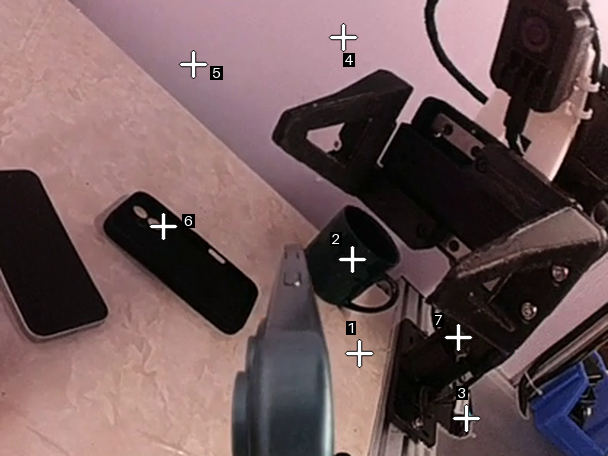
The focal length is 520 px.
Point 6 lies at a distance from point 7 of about 33cm.
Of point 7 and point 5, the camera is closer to point 7.
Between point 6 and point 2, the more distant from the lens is point 2.
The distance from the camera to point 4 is 68cm.
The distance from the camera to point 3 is 61cm.
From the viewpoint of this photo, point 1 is 56cm away.
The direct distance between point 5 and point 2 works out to 40cm.
